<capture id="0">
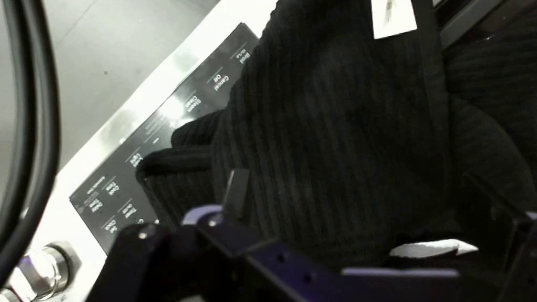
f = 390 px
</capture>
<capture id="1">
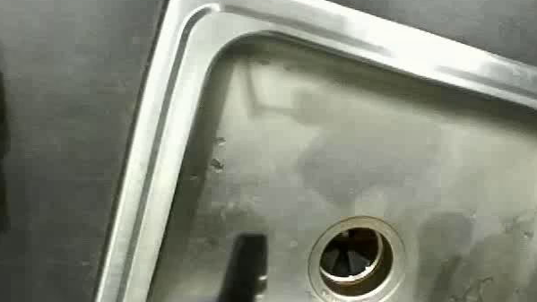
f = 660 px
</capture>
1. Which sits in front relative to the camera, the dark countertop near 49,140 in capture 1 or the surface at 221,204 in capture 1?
Depth-wise, of the dark countertop near 49,140 in capture 1 and the surface at 221,204 in capture 1, the nearer is the dark countertop near 49,140 in capture 1.
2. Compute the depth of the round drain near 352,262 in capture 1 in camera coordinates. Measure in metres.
The range from the camera to the round drain near 352,262 in capture 1 is 0.768m.
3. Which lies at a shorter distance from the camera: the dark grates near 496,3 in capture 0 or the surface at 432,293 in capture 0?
In the comparison between the dark grates near 496,3 in capture 0 and the surface at 432,293 in capture 0, the closer to the camera is the surface at 432,293 in capture 0.
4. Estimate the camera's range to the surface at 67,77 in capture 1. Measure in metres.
The camera is separated from the surface at 67,77 in capture 1 by 0.513m.
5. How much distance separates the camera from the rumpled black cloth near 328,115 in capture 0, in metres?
The estimated depth of the rumpled black cloth near 328,115 in capture 0 from the camera is 0.229m.
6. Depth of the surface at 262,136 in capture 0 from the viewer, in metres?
The photo places the surface at 262,136 in capture 0 at a depth of 0.227m.
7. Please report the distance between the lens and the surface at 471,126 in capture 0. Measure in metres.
Seen from the camera, the surface at 471,126 in capture 0 lies at a depth of 0.250m.
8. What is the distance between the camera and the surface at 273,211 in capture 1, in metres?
The distance from the camera to the surface at 273,211 in capture 1 comes out to 0.709m.
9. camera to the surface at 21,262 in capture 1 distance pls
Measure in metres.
The surface at 21,262 in capture 1 lies at roughly 0.547m from the camera.
